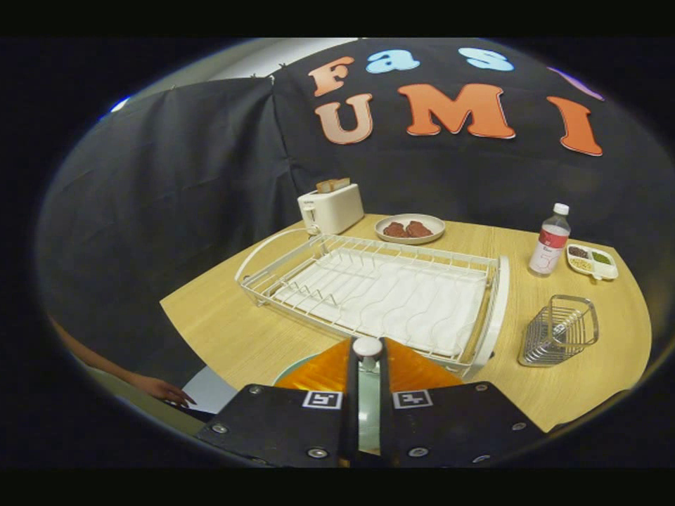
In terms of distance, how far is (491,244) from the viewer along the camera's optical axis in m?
0.485

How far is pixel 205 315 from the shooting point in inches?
18.73

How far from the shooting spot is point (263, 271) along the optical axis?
459 millimetres

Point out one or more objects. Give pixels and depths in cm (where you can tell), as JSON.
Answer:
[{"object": "small wire basket", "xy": [557, 332]}, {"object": "white toaster", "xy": [331, 208], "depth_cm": 64.8}, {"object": "bottle", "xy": [550, 240], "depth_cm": 28.6}, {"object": "small divided dish", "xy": [593, 261]}, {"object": "white wire dish rack", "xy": [383, 292]}, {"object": "wooden table", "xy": [221, 327], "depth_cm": 42.8}]

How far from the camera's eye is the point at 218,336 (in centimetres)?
40.7

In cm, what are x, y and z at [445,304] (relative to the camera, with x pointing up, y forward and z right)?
(-10.1, 35.2, 18.2)

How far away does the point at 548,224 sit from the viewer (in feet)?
0.929

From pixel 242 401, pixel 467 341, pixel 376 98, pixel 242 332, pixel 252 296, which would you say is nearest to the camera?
pixel 242 401

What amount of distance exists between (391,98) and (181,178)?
2.865 ft

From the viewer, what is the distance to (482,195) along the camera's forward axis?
0.570 meters

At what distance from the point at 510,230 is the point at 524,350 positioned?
456 mm

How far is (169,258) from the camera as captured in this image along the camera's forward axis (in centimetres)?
82.8

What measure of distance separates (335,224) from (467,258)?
406 mm

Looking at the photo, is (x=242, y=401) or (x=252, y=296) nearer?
(x=242, y=401)

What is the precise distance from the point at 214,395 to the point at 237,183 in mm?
1286

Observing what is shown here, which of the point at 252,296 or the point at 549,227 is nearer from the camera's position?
the point at 549,227

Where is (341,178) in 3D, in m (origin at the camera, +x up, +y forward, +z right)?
(0.344, 0.880, 0.010)

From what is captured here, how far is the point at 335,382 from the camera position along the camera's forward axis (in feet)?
0.286
